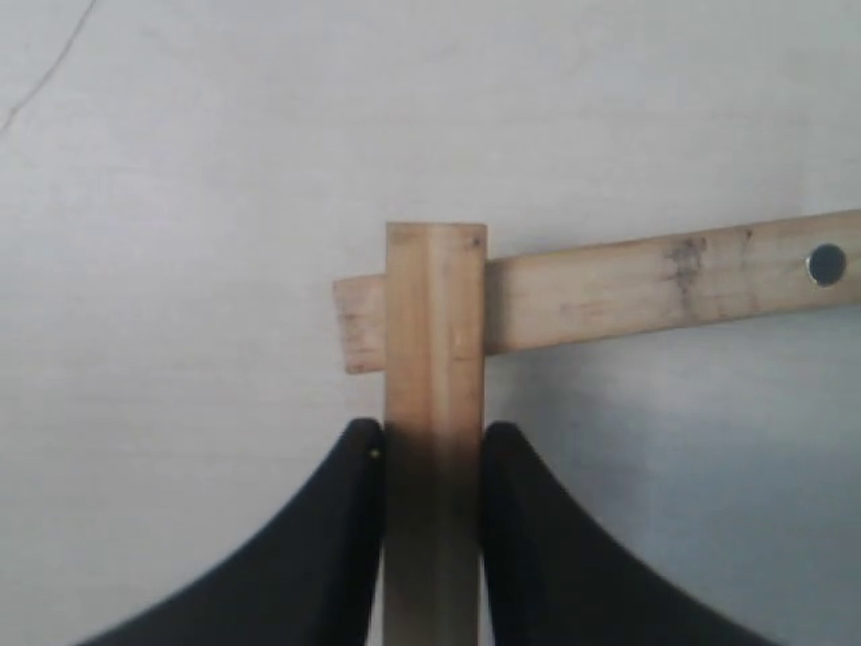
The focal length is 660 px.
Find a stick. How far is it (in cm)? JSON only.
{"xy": [435, 265], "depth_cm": 10.5}
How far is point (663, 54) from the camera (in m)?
0.153
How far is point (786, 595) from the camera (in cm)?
16.2
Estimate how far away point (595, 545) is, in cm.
7.4
